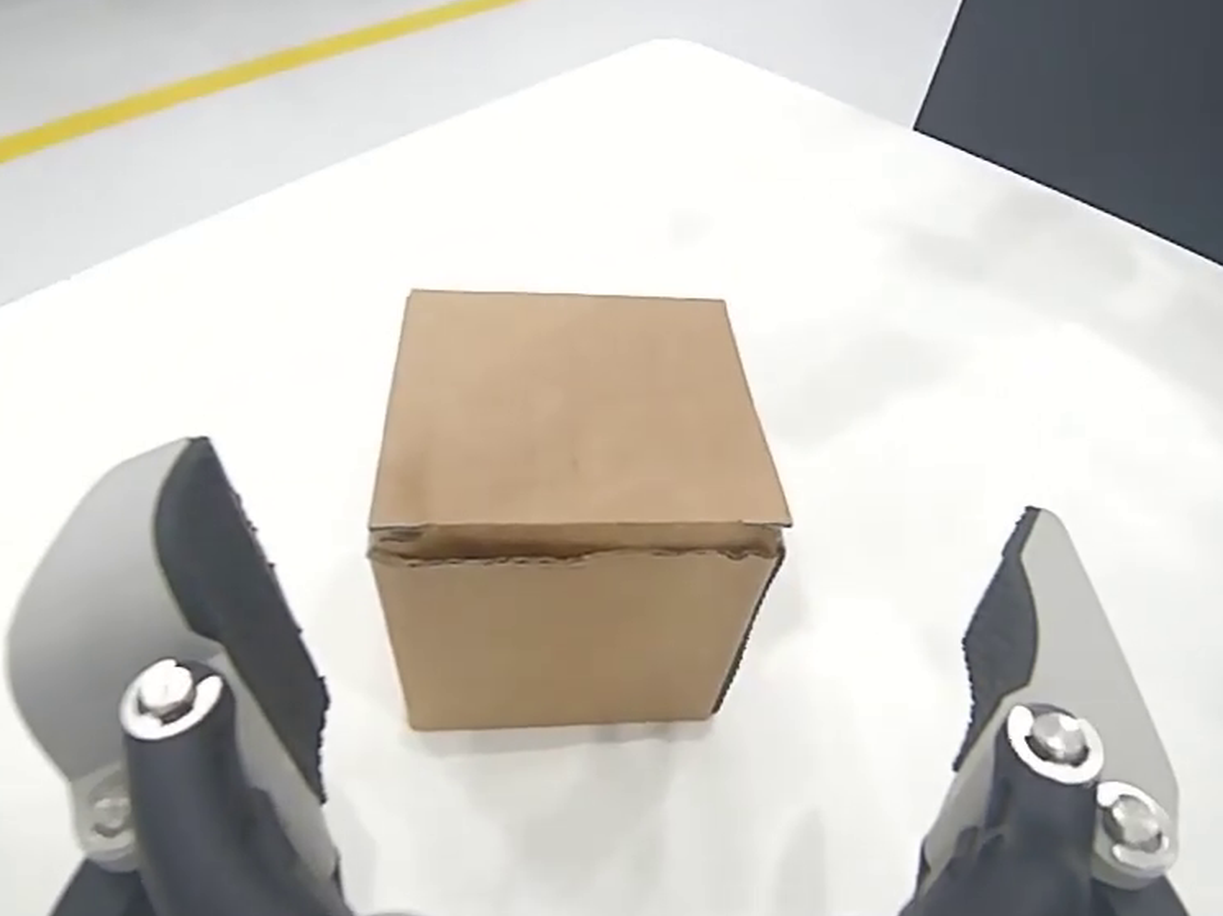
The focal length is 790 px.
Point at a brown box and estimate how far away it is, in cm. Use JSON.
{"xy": [576, 518], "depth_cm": 14.7}
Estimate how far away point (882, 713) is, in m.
0.220
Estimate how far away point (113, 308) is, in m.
0.300
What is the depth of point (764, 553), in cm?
15.6
